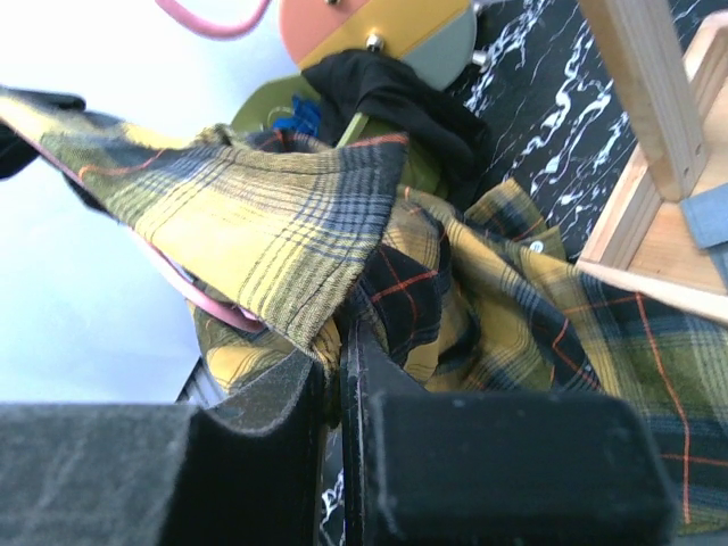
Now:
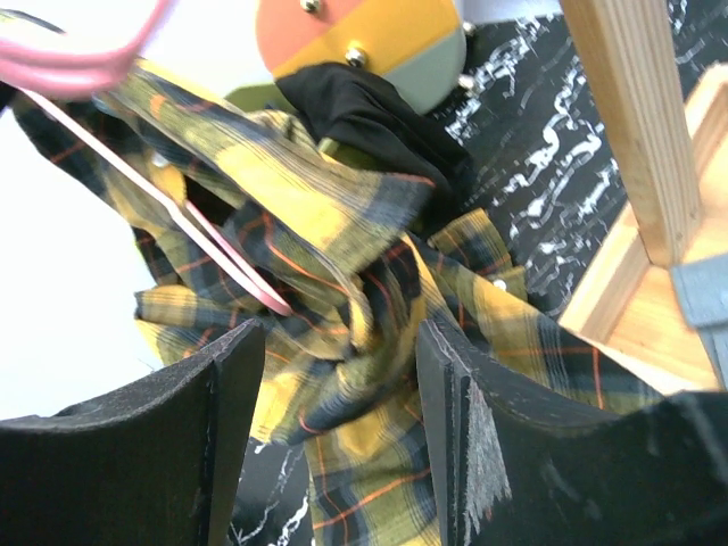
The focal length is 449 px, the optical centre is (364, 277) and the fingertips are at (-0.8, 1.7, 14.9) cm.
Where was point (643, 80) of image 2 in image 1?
[638, 22]
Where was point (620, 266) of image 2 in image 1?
[632, 202]
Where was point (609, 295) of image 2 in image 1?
[624, 230]
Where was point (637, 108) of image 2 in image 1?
[635, 48]
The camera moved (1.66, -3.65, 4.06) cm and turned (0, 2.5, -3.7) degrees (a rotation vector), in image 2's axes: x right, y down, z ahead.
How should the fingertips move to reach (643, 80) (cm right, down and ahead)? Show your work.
Same point in image 1: (638, 22)
Lens distortion: small
Without the rotation = (638, 22) rotated by (0, -2.5, 3.7) degrees = (627, 46)
Disparity in y = 46 - 80 = -34 px
Pixels from centre = 46 - 277 = -231 px
Depth = (focal length * move down - pixels from centre * move ahead) / disparity = (449 * (-3.65) - (-231) * 4.06) / (-34) = (-1638.85 - (-937.86)) / (-34) = -700.99 / (-34) = 20.6 cm
Right of the camera: about 13.0 cm
Down from the camera: about -9.2 cm
Offset = (right, down, depth) - fingertips = (13.0, -9.2, 20.6) - (-0.8, 1.7, 14.9) = (13.8, -10.9, 5.7) cm
Would the fingertips close on that exact spot? no
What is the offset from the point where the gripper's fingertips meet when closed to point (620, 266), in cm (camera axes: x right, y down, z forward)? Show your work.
Same point in image 1: (632, 202)
Lens distortion: small
Without the rotation = (632, 202) rotated by (0, -2.5, 3.7) degrees = (610, 220)
Disparity in y = 220 - 266 = -46 px
Pixels from centre = 220 - 277 = -57 px
Depth = (focal length * move down - pixels from centre * move ahead) / disparity = (449 * (-3.65) - (-57) * 4.06) / (-46) = (-1638.85 - (-231.42)) / (-46) = -1407.43 / (-46) = 30.6 cm
Right of the camera: about 17.6 cm
Down from the camera: about -0.7 cm
Offset = (right, down, depth) - fingertips = (17.6, -0.7, 30.6) - (-0.8, 1.7, 14.9) = (18.4, -2.4, 15.7) cm
Would the fingertips close on that exact spot? no
